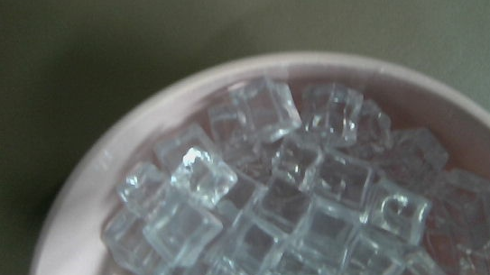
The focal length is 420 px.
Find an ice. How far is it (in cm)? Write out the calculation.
Location: (331, 105)
Opposite edges: (325, 142), (335, 83)
Size in the image = sqrt((335 - 325)^2 + (142 - 83)^2) = 60 px
Real size ≈ 2.6 cm
Depth = focal length * real size / size in the image = 420 * 2.6 / 60 = 18.2 cm
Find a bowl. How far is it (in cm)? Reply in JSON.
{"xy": [72, 263], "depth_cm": 16.9}
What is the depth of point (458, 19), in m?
0.233
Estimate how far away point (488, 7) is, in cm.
23.2
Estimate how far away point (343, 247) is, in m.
0.183
